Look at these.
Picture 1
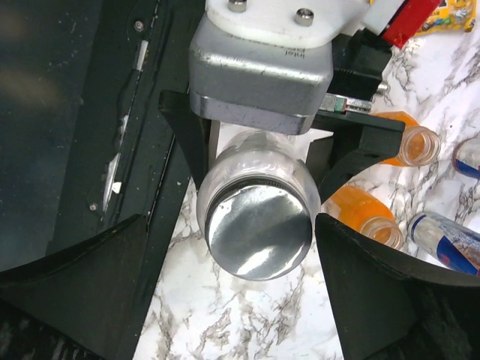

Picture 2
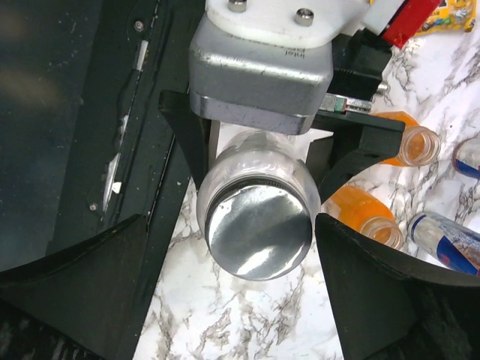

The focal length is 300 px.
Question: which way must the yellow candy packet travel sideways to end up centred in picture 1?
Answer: Left.

